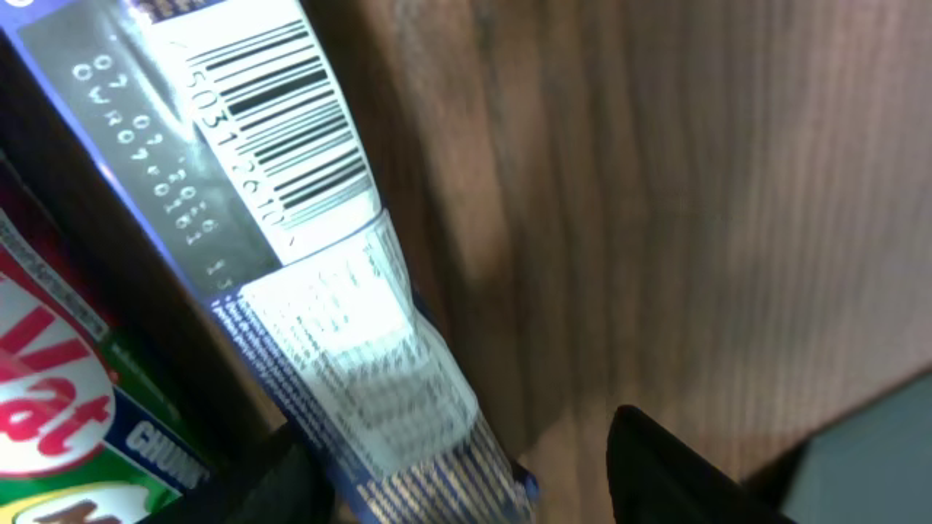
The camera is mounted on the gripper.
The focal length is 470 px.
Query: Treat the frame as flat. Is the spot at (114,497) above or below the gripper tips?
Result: below
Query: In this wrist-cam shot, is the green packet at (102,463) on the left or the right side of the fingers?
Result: left
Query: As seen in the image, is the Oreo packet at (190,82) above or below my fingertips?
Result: above
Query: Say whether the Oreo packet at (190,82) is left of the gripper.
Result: yes
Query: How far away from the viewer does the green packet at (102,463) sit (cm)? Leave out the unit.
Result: 6.6
